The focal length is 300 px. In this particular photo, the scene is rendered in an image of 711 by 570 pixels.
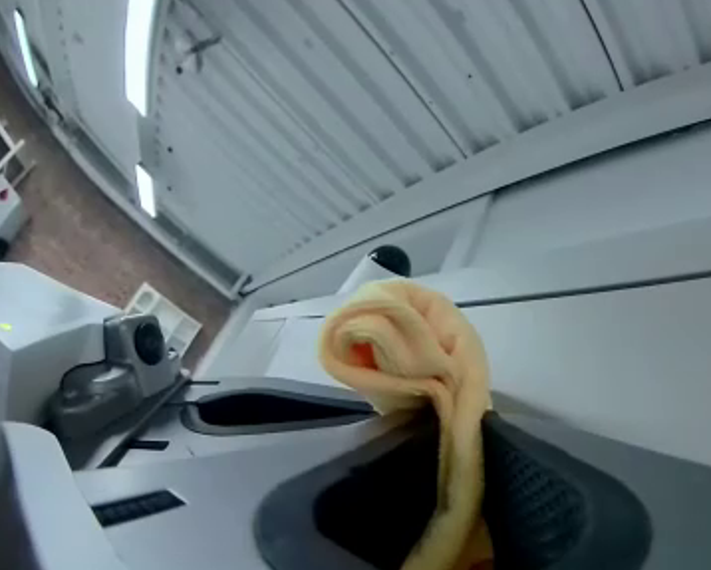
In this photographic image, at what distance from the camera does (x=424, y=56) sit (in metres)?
0.99

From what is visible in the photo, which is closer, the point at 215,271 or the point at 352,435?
the point at 352,435

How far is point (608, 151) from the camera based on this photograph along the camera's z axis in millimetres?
710

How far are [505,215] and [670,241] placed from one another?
103.6 cm

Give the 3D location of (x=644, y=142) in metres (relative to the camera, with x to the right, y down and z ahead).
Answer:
(0.882, -0.462, 0.597)

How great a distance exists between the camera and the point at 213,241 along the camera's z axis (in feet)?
15.08

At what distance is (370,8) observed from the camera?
36.75 inches

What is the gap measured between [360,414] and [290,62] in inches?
67.60

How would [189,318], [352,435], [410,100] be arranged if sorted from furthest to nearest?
1. [189,318]
2. [410,100]
3. [352,435]

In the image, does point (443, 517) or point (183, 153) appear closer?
point (443, 517)

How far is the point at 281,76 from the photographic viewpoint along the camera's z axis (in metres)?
1.45

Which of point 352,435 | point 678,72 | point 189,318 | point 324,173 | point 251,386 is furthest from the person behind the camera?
point 189,318

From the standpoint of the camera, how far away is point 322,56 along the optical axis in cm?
122.4

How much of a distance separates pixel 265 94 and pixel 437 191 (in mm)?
1177

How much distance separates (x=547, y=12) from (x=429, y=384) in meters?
1.18

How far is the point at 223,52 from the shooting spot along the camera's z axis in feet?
4.93

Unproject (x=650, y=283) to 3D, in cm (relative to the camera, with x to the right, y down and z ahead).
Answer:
(11.1, 0.1, 8.0)

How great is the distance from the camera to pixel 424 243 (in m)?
1.51

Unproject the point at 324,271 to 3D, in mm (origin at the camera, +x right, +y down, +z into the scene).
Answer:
(-256, -113, 2566)

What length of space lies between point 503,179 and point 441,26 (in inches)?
25.30

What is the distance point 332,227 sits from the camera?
2.47 m

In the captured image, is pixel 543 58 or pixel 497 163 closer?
pixel 543 58

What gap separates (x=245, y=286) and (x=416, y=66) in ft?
15.19
